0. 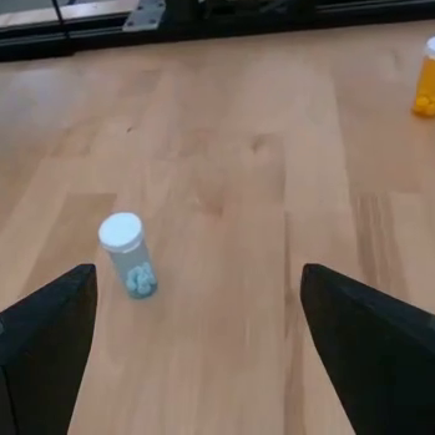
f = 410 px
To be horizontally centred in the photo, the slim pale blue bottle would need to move right.
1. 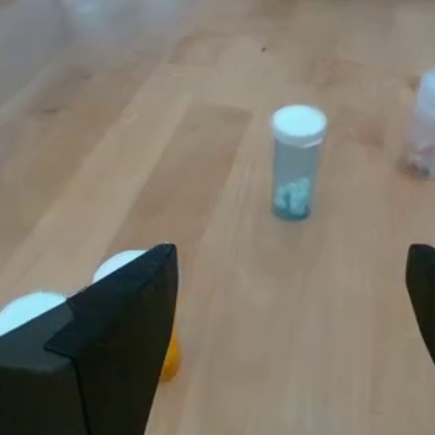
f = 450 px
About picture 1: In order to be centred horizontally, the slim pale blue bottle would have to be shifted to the left.
